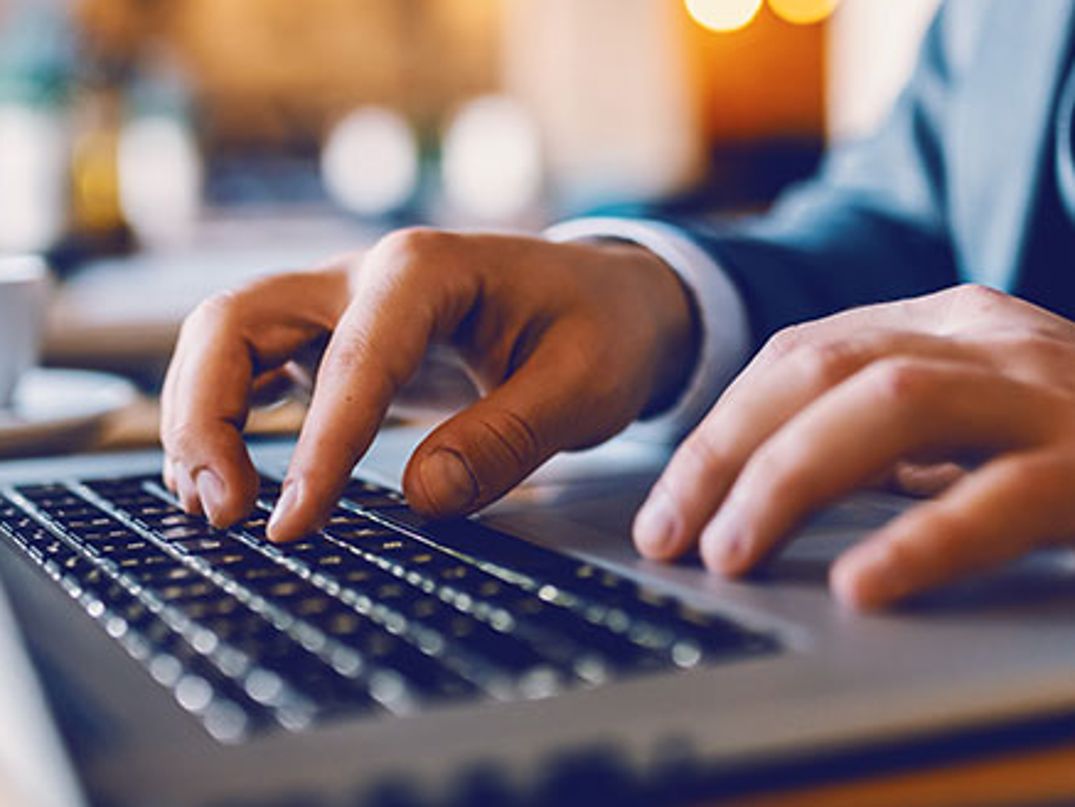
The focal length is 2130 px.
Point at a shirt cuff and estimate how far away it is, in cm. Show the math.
Position in the image: (704, 298)
Edge pixels: (635, 217), (717, 399)
Span in pixels = √((717 - 635)² + (399 - 217)²) = 200 px
Physical span ≈ 7.0 cm
Depth = focal length × physical span / span in pixels = 2130 × 7.0 / 200 = 74.5 cm
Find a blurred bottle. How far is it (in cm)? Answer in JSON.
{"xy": [23, 104], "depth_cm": 156.4}
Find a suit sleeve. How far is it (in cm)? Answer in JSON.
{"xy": [852, 217], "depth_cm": 92.6}
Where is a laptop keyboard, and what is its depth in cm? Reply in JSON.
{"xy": [343, 608], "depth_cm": 51.2}
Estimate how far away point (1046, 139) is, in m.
0.84
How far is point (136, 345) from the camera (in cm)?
109.9
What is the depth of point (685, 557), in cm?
55.3
